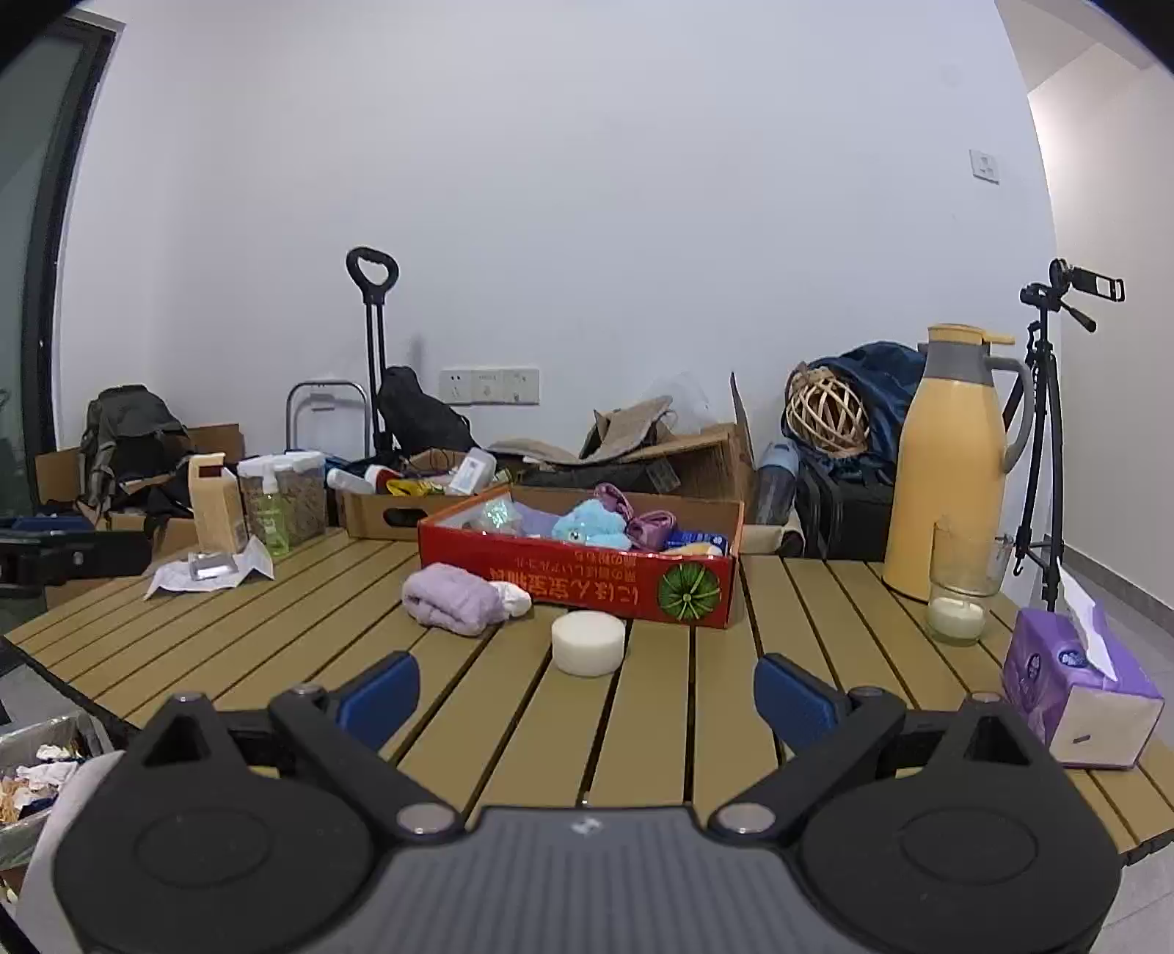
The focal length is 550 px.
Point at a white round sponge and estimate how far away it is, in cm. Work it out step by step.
Location: (588, 643)
Edges: (552, 644), (624, 644)
Apparent size = 624 - 552 = 72 px
Actual size ≈ 5.7 cm
Distance from the camera = focal length · actual size / apparent size = 550 · 5.7 / 72 = 43.5 cm
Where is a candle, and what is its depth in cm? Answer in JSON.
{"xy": [958, 595], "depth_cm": 41.9}
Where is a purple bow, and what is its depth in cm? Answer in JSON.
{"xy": [646, 523], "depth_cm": 66.0}
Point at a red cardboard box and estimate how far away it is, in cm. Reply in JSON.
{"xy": [573, 577], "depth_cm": 51.2}
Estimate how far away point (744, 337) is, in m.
1.144
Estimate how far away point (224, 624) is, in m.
0.463
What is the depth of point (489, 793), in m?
0.280
